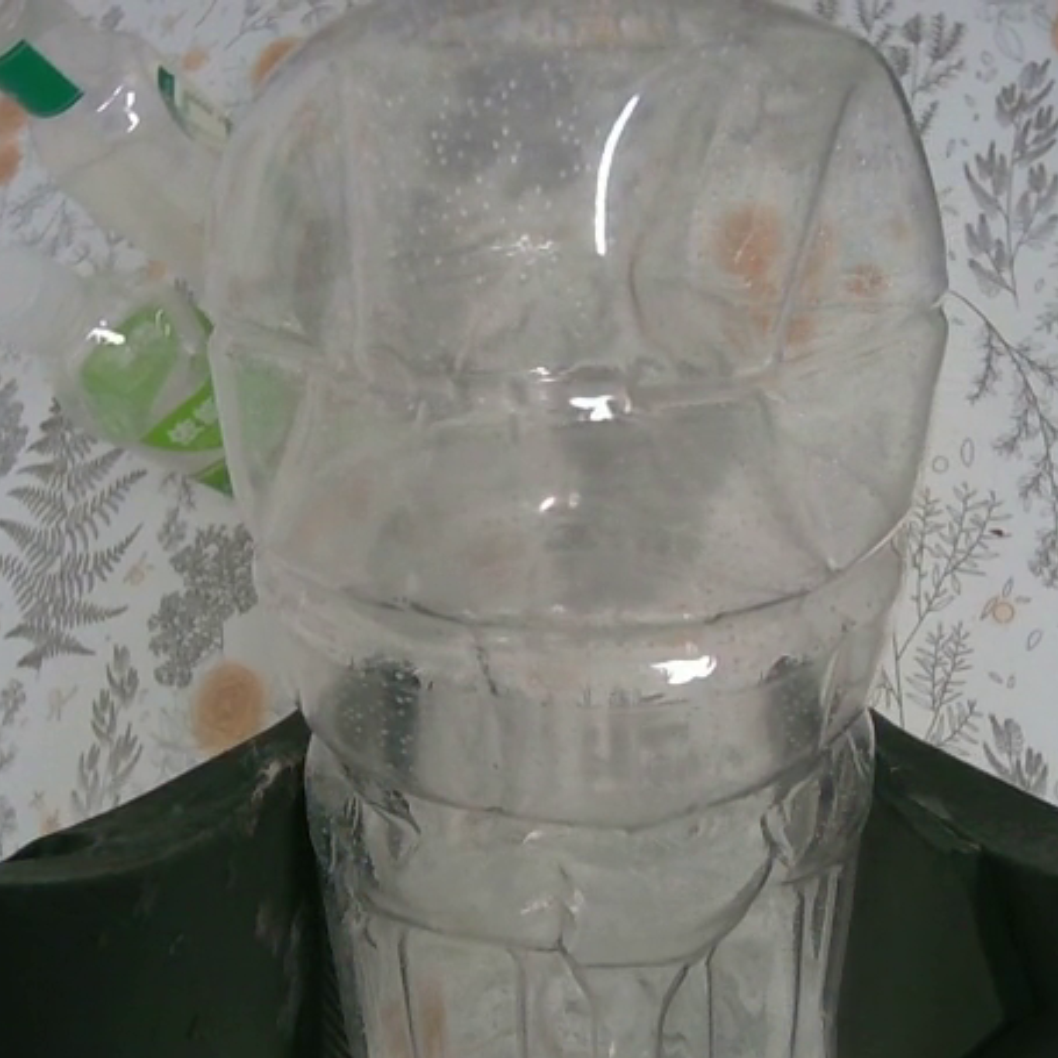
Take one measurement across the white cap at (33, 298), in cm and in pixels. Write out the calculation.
Physical size: about 3.2 cm
Edge pixels: (6, 343), (55, 264)
Size in pixels = sqrt((55 - 6)^2 + (343 - 264)^2) = 93 px
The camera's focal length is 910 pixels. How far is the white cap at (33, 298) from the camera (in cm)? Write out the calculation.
Depth = focal length * physical size / size in pixels = 910 * 3.2 / 93 = 31.3 cm
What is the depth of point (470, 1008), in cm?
9.8
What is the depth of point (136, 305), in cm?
33.6
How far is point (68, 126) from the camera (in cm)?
33.9
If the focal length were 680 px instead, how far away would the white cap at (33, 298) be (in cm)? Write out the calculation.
Depth = focal length * physical size / size in pixels = 680 * 3.2 / 93 = 23.4 cm
